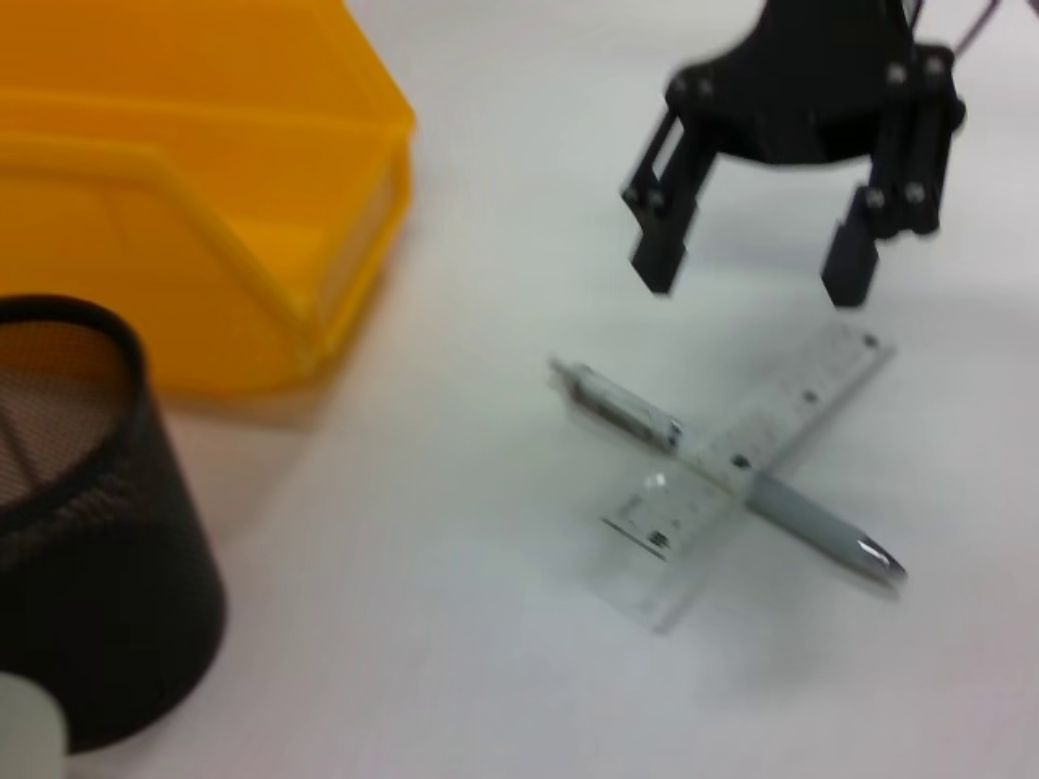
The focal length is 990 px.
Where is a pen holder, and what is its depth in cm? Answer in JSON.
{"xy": [109, 583], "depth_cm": 25.3}
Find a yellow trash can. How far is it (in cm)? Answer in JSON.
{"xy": [203, 153], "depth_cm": 44.6}
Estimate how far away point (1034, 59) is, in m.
0.59
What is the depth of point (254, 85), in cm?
42.3
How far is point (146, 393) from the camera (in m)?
0.25
